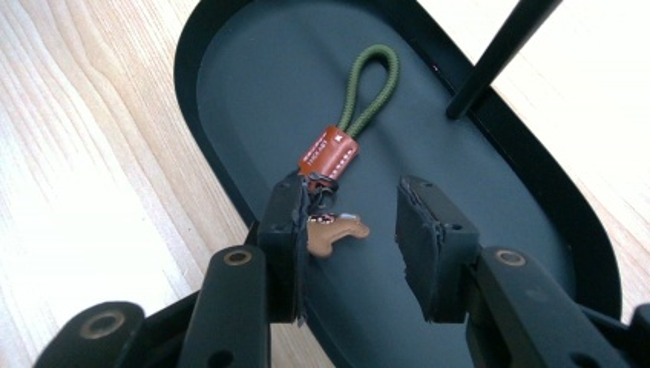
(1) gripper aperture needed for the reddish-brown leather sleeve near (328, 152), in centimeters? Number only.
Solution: 2.5
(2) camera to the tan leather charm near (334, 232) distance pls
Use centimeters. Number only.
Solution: 19.1
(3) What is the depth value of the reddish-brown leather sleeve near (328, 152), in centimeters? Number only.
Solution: 20.0
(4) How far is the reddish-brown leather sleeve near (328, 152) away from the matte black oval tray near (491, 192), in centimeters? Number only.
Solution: 10.0
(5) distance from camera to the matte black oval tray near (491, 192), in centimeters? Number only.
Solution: 19.9
